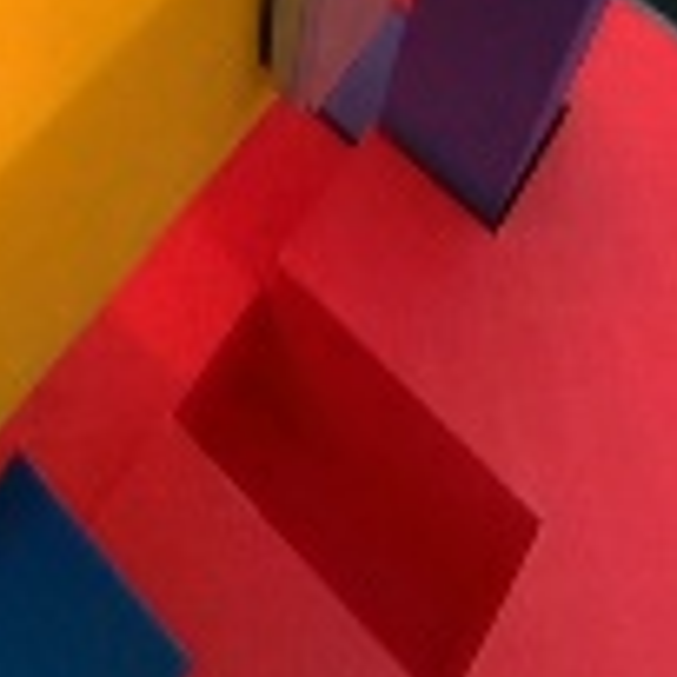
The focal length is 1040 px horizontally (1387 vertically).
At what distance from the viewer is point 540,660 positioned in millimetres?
196

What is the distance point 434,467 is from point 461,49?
63 mm

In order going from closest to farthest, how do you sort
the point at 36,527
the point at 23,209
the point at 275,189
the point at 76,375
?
1. the point at 23,209
2. the point at 36,527
3. the point at 76,375
4. the point at 275,189

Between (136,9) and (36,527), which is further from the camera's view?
(36,527)

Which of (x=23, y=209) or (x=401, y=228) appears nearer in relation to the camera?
(x=23, y=209)

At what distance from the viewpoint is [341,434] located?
0.773 ft

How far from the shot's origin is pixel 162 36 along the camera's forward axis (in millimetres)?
108

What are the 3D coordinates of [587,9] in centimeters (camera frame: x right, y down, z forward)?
(4.2, -4.2, 18.2)

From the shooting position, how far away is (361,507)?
0.247m

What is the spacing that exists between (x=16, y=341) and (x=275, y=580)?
8.7 centimetres

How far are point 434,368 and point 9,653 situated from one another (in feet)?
0.352

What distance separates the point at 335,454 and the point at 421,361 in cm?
3.9

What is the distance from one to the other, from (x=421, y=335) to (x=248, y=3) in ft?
0.327

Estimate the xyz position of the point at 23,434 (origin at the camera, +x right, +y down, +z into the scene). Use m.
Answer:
(-0.062, 0.015, 0.200)

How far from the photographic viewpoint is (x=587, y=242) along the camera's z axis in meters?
0.228

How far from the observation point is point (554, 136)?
9.28 inches

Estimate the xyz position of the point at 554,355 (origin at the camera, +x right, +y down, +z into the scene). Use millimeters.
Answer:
(42, 2, 218)

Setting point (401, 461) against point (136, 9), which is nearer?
point (136, 9)

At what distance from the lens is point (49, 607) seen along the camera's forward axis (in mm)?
127

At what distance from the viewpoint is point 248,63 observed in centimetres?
13.0

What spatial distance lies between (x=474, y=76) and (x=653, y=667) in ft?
0.278

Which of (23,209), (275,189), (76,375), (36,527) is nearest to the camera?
(23,209)

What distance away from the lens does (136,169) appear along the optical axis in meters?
0.118
